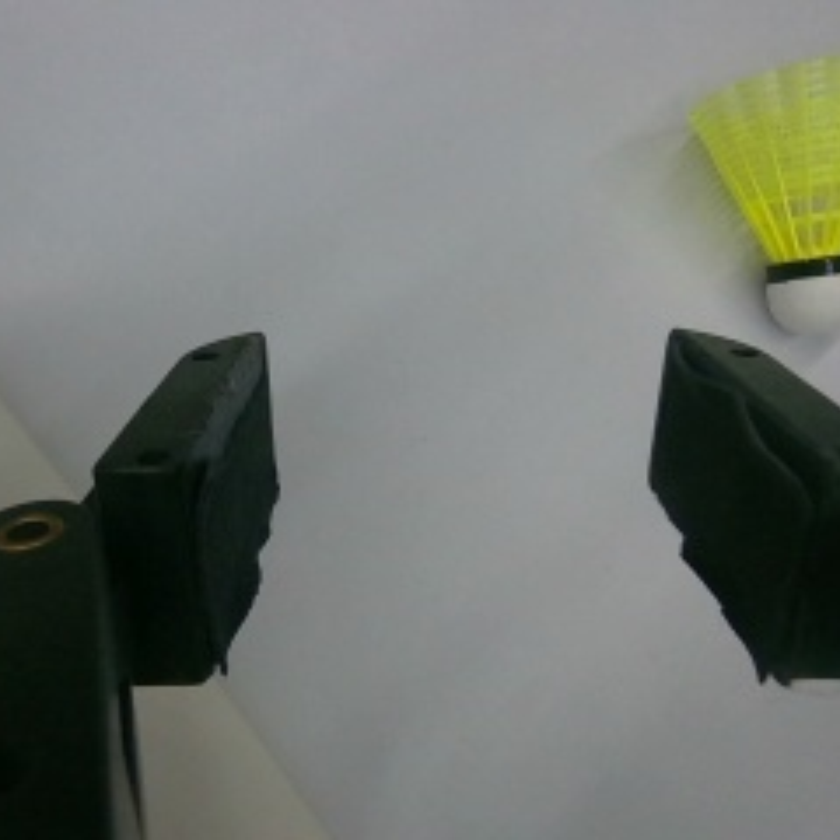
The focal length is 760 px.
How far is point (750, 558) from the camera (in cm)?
8.6
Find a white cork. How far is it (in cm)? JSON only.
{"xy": [810, 306], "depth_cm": 24.0}
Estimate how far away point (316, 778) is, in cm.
22.1
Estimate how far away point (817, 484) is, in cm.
7.6
